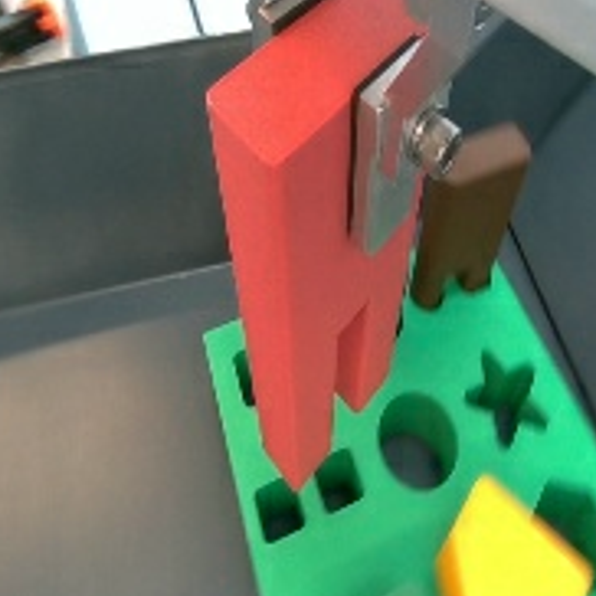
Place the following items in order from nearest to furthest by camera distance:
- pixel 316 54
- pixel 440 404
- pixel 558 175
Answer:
pixel 316 54 < pixel 440 404 < pixel 558 175

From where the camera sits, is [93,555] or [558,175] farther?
[558,175]

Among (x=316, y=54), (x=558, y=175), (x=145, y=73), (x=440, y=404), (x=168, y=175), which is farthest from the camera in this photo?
(x=558, y=175)

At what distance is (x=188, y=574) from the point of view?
0.350 meters

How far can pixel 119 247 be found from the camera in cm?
43.8

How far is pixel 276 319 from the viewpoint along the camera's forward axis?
14.8cm

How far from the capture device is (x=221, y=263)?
1.539 ft

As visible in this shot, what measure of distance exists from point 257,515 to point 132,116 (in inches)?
9.31

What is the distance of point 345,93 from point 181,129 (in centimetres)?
31.1

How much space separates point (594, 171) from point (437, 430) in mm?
222

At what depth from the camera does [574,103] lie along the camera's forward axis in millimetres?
445

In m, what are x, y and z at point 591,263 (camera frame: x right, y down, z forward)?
(0.242, -0.021, 0.412)

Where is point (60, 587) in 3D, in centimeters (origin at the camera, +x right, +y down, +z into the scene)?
(-15.8, 14.5, 34.8)

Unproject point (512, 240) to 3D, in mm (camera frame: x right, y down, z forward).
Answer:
(203, -41, 474)

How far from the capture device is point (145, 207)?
1.396 feet

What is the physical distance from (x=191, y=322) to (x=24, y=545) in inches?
6.65

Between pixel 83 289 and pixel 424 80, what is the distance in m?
0.403

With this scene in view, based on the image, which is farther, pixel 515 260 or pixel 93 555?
pixel 515 260

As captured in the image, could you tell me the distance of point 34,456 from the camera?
388 mm

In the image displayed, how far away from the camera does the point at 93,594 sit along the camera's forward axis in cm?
34.6

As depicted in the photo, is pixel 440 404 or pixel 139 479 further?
pixel 139 479

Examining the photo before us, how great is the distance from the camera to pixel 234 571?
1.151ft

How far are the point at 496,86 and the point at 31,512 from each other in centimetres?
44.5
